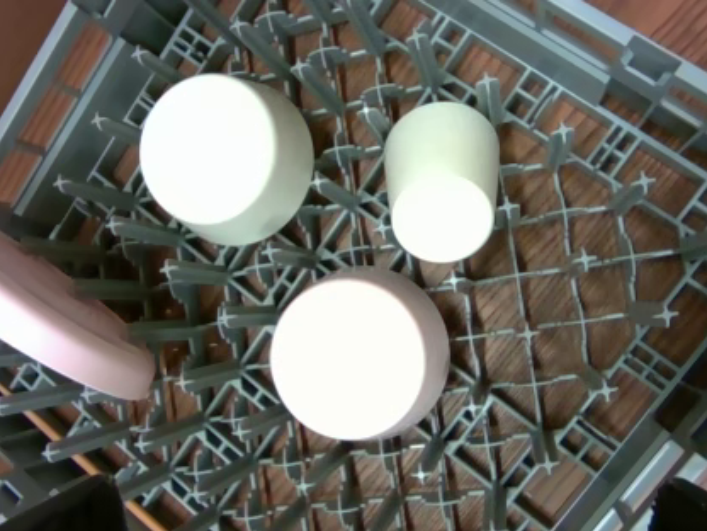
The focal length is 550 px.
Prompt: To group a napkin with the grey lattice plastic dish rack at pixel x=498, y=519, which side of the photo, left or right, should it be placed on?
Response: Right.

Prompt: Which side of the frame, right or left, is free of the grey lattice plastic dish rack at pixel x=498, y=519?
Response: Left.

